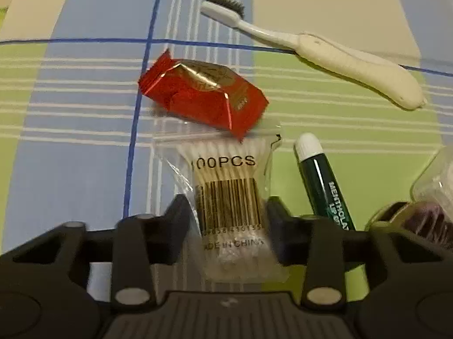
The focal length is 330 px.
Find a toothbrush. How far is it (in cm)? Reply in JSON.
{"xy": [372, 70], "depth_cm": 21.6}
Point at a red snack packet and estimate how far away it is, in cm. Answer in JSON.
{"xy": [204, 92], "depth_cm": 17.2}
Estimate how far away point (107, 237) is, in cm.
9.0
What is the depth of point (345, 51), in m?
0.218
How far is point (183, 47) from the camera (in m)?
0.219
